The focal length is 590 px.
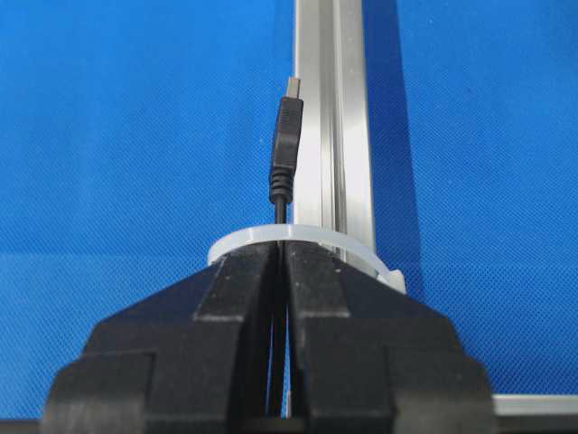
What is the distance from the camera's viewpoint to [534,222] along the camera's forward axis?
0.237 meters

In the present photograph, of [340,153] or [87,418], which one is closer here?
[87,418]

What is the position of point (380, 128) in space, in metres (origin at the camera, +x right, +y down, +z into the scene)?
(0.042, -0.043, 0.259)

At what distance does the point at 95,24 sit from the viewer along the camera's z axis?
28.8 cm

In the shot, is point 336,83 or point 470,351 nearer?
point 470,351

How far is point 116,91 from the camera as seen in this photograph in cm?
26.9

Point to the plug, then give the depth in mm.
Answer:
(286,149), 163 mm

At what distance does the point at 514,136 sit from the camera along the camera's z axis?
0.842 ft

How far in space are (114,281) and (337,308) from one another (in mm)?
155

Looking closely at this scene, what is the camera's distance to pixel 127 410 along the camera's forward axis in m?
0.064

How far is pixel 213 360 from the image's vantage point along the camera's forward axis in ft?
0.234

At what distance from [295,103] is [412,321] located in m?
0.100

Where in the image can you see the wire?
(281, 211)

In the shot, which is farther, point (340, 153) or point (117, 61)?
point (117, 61)

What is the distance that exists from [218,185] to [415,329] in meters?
0.174

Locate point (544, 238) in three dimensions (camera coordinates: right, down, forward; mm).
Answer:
(103, 5, 233)

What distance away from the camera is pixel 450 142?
0.255 metres

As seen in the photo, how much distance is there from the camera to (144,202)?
0.241 metres

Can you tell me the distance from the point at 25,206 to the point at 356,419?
0.212m
